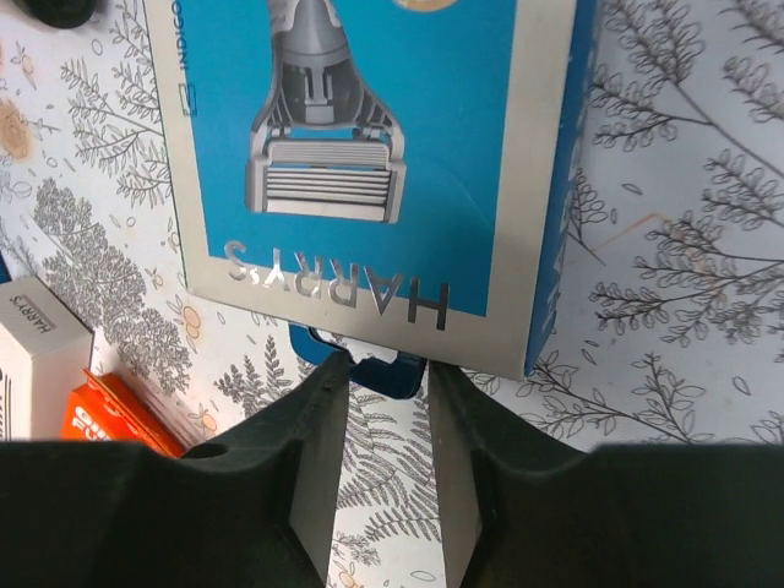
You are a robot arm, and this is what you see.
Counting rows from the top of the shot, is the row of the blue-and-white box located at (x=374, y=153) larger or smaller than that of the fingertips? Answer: Smaller.
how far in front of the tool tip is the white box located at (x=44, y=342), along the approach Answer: About 65 mm.
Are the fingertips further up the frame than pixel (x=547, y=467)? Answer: Yes.
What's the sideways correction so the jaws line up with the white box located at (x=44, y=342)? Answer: Left 186 mm.
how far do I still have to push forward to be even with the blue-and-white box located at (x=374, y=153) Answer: About 16 mm.
